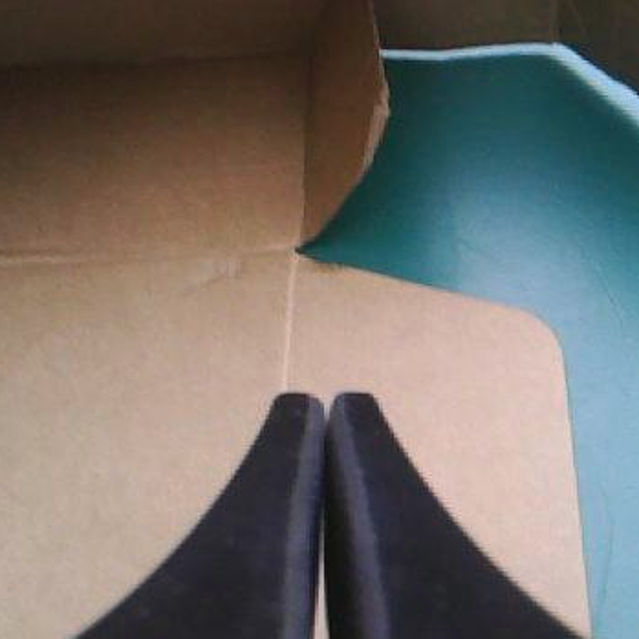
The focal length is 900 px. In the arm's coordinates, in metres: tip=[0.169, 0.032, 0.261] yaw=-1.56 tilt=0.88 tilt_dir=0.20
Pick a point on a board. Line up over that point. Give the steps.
Board: at (6, 282)
Going straight down, the gripper lands at: (435, 602)
Gap right in the image ≈ -0.163 m
Gap up in the image ≈ 0.115 m
Image right, in the arm's axes = (cos(yaw), sin(yaw)) = (cos(-1.56), sin(-1.56)) = (0.011, -1.000)
Image up, in the arm's axes = (-sin(yaw), cos(yaw)) = (1.000, 0.011)
Move = gap right × image right + gap up × image up = -0.163 × (0.011, -1.000) + 0.115 × (1.000, 0.011) = (0.113, 0.164) m
Goal = tip + move = (0.169, 0.032) + (0.113, 0.164) = (0.282, 0.196) m
Distance to move = √(0.113² + 0.164²) = 0.199 m
Lined up before the move (within 0.02 m)? 0.199 ≥ 0.02, so no
